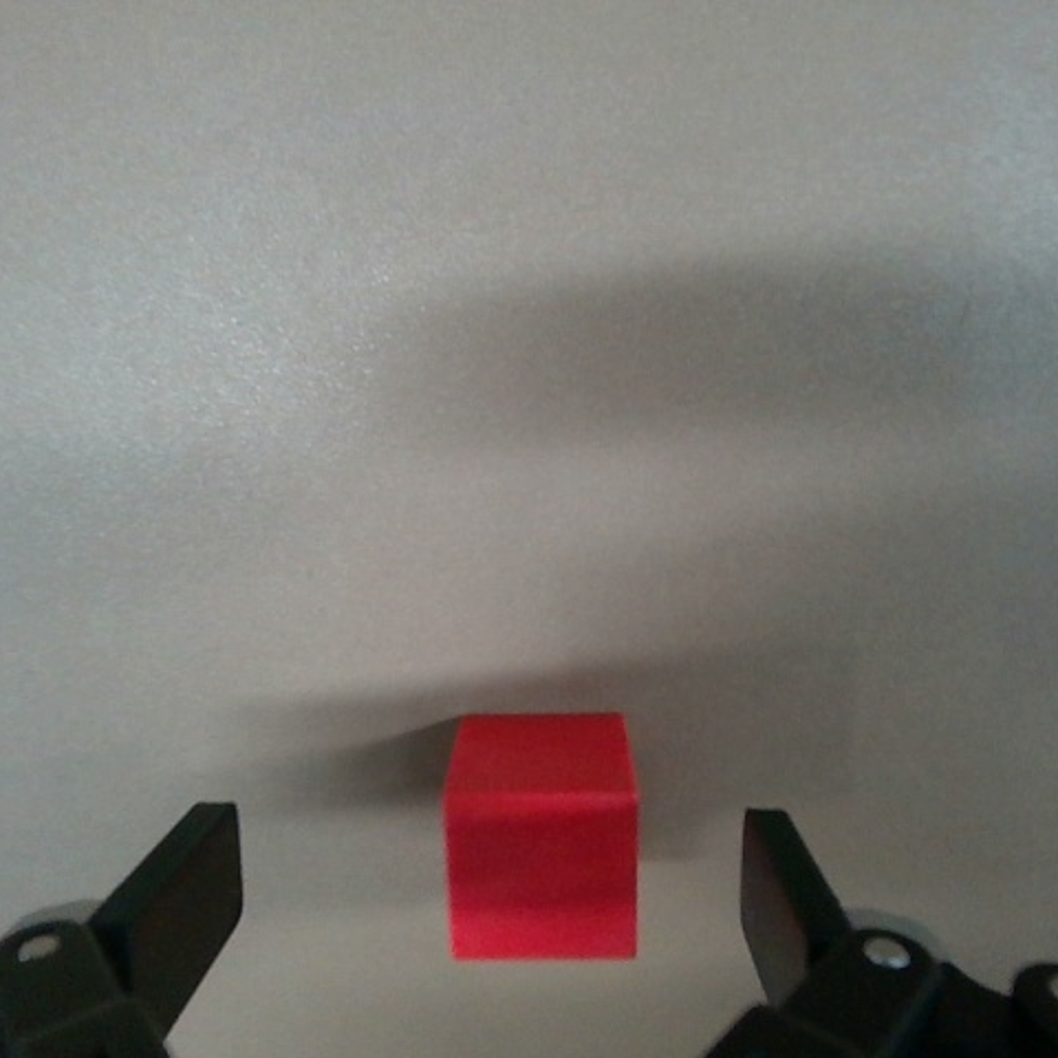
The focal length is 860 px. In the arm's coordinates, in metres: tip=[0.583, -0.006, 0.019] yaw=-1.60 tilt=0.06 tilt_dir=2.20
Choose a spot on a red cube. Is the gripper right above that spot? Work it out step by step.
Red cube: at (541, 834)
Where the gripper would land: (492, 861)
Gap right in the image ≈ 0.011 m
Gap up in the image ≈ 0.016 m
Image right, in the arm's axes = (cos(yaw), sin(yaw)) = (cos(-1.60), sin(-1.60)) = (-0.029, -1.000)
Image up, in the arm's axes = (-sin(yaw), cos(yaw)) = (1.000, -0.029)
Move = gap right × image right + gap up × image up = 0.011 × (-0.029, -1.000) + 0.016 × (1.000, -0.029) = (0.016, -0.011) m
New position = tip + move = (0.583, -0.006) + (0.016, -0.011) = (0.599, -0.017) m
Distance to move = √(0.016² + (-0.011)²) = 0.019 m
Lined up (within 0.02 m)? 0.019 < 0.02, so yes
